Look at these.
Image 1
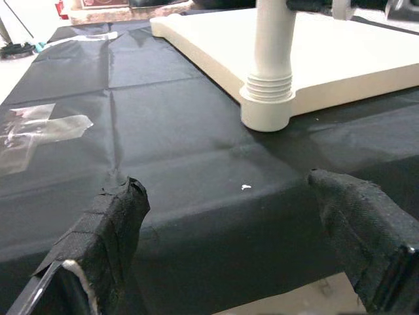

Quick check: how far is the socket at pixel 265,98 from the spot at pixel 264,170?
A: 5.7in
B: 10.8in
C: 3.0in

C

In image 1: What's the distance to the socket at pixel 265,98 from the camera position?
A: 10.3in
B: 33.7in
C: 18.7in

A

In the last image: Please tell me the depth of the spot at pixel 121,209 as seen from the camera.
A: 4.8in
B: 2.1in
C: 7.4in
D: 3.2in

D

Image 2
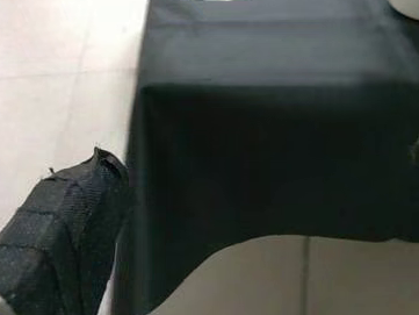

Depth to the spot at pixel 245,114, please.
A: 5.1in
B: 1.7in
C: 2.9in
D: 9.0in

D

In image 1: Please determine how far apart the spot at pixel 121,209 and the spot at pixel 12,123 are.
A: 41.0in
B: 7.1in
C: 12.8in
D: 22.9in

C

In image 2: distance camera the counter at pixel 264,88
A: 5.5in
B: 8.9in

B

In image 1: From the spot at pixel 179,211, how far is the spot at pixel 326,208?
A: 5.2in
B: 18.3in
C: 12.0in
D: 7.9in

A

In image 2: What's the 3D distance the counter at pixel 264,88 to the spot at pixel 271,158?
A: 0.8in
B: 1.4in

B

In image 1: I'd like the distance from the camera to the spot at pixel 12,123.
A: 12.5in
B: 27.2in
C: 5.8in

A

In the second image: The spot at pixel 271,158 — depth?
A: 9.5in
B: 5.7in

A

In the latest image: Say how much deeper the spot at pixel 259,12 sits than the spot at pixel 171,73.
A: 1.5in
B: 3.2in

A

